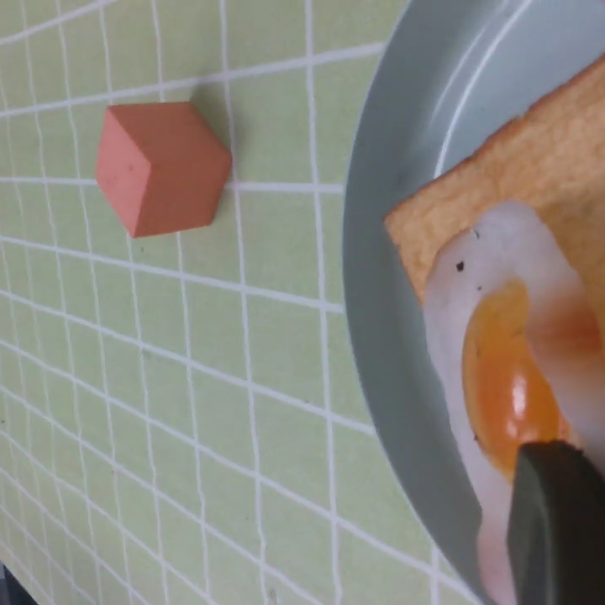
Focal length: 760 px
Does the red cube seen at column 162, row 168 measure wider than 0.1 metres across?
No.
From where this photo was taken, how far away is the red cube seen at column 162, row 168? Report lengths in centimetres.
Around 27.1 centimetres.
